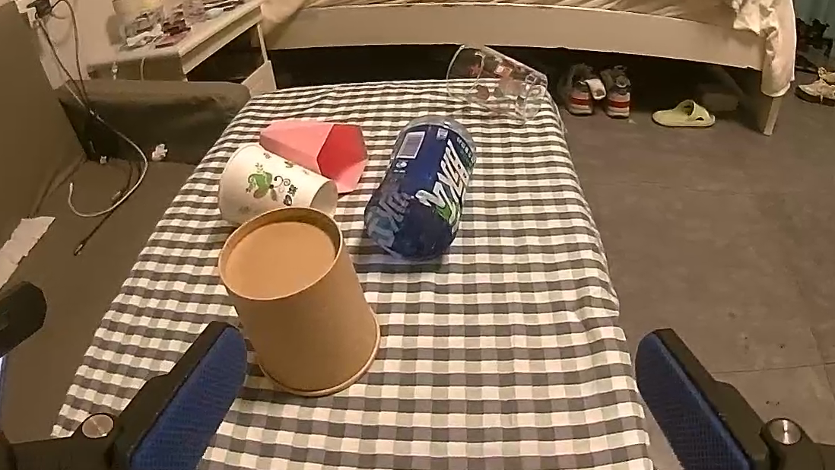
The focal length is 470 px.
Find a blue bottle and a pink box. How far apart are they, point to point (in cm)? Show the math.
Blue bottle: at (415, 208), depth ≈ 31.8 cm
Pink box: at (331, 150), depth ≈ 39.5 cm
Offset across the image ≈ 9.0 cm
Depth offset = 39.5 - 31.8 = 7.7 cm
Total distance = √(offset across the image² + depth offset²) = √(9.0² + 7.7²) = 11.8 cm
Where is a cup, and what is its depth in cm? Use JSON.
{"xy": [289, 277], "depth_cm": 24.0}
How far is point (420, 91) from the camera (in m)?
0.58
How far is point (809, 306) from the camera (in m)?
0.84
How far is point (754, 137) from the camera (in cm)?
142.1
